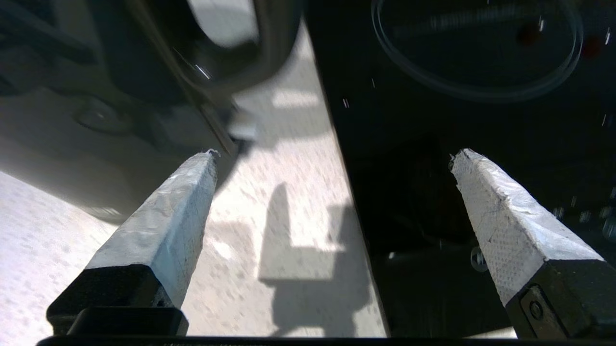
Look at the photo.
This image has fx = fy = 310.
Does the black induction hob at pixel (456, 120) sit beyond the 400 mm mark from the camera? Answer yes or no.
No
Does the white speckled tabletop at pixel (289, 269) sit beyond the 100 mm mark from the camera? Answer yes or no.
Yes
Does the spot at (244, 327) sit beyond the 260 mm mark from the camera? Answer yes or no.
No
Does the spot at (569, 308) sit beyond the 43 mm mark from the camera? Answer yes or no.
Yes
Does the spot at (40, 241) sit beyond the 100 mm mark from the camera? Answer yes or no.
Yes
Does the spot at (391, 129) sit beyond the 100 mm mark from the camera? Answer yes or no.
Yes
